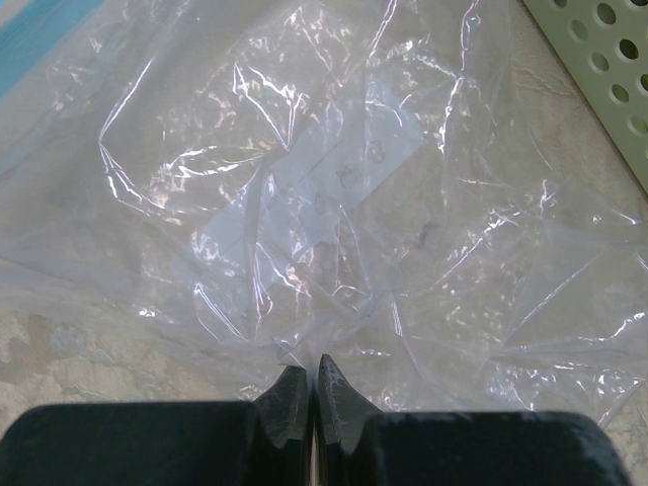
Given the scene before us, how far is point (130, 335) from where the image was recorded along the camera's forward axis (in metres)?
0.198

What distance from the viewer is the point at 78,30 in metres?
0.186

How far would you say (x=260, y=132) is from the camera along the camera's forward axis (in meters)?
0.190

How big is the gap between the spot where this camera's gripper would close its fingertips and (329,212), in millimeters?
72

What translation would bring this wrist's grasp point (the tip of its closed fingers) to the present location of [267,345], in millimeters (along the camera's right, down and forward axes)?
(-22, 9, 54)

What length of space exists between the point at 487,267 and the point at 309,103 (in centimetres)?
10.9

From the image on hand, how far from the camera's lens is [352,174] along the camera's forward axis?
7.67 inches

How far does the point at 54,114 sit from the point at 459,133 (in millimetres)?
177

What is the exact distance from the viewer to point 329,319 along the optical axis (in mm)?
200

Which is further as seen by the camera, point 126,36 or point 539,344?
point 539,344

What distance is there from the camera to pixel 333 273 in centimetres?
19.8

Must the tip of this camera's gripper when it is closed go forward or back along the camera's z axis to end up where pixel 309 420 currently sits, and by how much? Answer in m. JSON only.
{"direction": "back", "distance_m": 0.064}

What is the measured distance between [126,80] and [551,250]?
0.670 ft

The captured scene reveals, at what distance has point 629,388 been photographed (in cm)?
21.3

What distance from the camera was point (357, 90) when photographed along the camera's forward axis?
0.191 meters

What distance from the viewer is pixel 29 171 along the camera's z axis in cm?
18.9

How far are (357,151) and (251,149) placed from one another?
0.046 meters

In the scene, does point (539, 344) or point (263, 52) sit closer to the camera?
point (263, 52)

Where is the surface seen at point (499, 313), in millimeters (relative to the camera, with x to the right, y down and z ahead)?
(82, 33, 205)

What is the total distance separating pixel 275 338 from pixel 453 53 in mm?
148

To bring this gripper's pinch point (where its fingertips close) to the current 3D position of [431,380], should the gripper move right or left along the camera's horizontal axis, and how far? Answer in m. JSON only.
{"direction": "right", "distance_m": 0.054}

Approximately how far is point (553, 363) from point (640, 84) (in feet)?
0.411

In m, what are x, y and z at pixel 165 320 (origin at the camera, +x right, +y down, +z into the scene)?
(-0.072, 0.035, 0.197)

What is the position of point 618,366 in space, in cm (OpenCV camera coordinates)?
(14.3, 6.0, 21.1)
